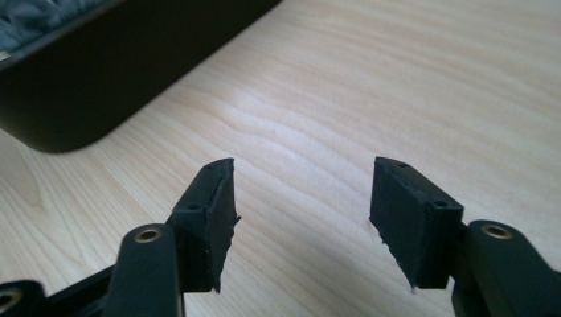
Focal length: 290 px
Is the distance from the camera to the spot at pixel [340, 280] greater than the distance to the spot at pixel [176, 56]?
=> No.
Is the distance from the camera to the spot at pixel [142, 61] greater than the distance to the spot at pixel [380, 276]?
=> Yes.
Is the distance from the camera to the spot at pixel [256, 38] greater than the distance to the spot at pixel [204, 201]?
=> Yes.
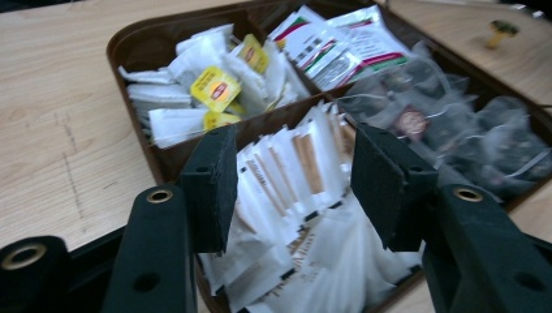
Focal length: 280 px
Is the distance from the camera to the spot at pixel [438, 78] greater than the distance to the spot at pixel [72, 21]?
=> No.
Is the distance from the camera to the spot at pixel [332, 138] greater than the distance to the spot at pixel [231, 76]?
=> No.
